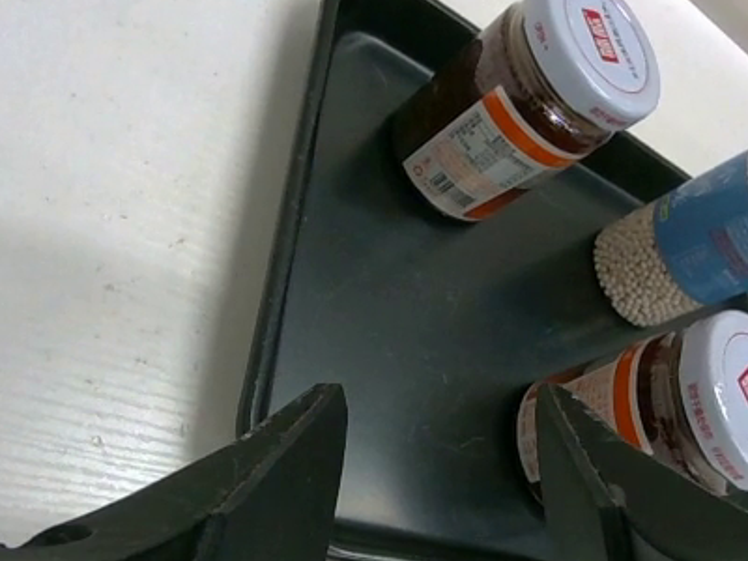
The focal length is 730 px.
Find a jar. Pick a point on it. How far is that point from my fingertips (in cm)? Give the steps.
Where the fingertips would meet: at (437, 400), depth: about 14.9 cm
Jar: at (560, 73), depth: about 24.1 cm
Ahead = object depth - fingertip depth = 24.1 - 14.9 = 9.2 cm
Right of the fingertips: about 3.8 cm
Down from the fingertips: about -9.8 cm
Total distance = sqrt(ahead^2 + right^2 + down^2) = sqrt(9.2^2 + 3.8^2 + (-9.8)^2) = 14.0 cm
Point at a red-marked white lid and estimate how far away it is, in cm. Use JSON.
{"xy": [739, 388], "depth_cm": 23.7}
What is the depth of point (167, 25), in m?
0.255
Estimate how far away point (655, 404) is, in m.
0.243
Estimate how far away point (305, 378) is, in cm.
24.5
